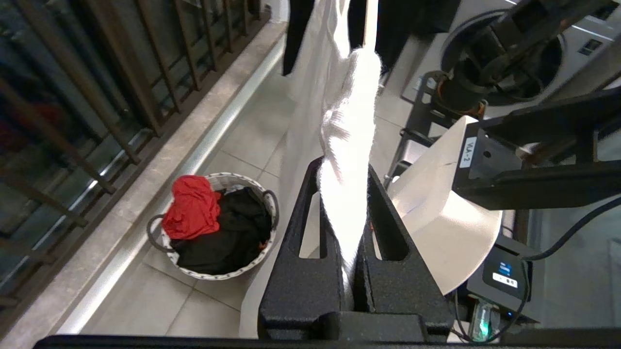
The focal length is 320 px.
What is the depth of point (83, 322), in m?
1.007
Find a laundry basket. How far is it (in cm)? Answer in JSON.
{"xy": [225, 180], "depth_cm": 110.0}
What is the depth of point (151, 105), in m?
1.045
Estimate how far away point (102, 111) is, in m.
0.853
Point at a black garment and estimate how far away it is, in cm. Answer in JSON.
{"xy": [220, 251], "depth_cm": 97.7}
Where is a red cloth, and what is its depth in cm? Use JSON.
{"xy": [190, 217], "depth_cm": 97.3}
